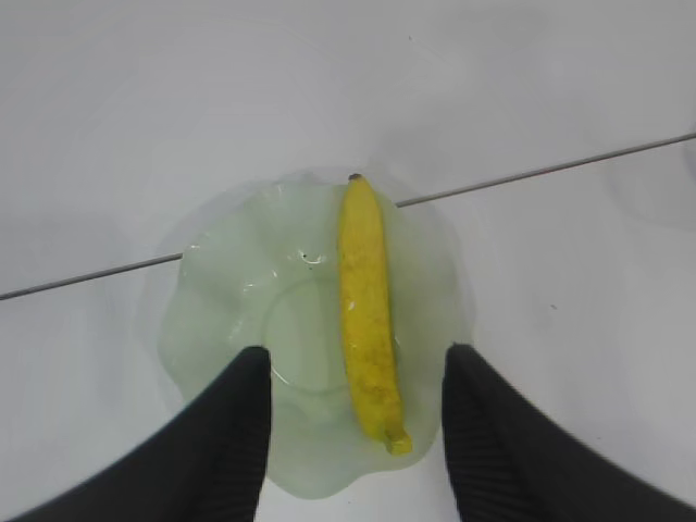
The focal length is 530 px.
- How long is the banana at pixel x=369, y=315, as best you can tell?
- Probably 19.2 centimeters.
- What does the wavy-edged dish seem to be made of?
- It looks like translucent glass or plastic.
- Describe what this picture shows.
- A yellow banana lies on a pale green, wavy-edged dish on a white surface crossed by a dark seam, with two dark gripper fingers reaching in from the bottom.
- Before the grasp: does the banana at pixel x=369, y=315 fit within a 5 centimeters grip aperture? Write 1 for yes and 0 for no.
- 1
